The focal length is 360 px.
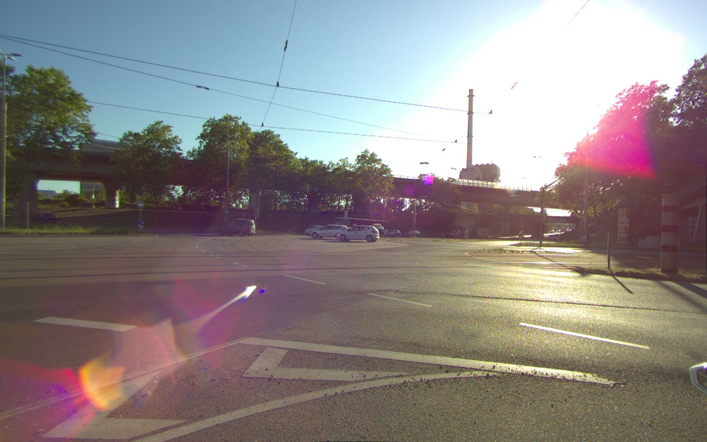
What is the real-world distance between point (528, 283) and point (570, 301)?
1935 millimetres

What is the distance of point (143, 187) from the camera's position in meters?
58.7

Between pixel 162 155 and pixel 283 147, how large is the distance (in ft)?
70.4

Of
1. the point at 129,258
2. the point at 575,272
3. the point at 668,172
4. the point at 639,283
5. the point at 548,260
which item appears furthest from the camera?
the point at 668,172

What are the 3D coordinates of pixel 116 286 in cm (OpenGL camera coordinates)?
(-483, -121, -732)

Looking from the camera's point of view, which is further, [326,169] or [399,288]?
[326,169]

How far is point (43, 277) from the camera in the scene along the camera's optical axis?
8.07 metres

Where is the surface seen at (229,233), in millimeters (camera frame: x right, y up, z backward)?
(-12739, -942, -36349)

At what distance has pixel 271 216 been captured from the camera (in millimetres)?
78083

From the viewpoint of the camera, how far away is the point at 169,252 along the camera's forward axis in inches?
571

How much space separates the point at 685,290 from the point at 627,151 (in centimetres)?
4790

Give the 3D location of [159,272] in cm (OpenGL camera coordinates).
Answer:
(-500, -120, -922)

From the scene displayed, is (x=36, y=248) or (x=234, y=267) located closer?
(x=234, y=267)

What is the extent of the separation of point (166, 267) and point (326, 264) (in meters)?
4.59

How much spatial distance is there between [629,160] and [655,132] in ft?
13.2

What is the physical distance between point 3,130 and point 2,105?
27.5 feet

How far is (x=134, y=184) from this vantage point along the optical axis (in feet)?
197

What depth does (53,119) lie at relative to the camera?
129 feet

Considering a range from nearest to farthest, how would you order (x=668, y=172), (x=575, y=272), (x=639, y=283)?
(x=639, y=283)
(x=575, y=272)
(x=668, y=172)

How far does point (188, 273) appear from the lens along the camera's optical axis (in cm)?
913

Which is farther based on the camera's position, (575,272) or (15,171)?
(15,171)

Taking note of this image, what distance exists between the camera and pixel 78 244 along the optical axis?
56.5 feet

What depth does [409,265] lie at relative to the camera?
11900mm
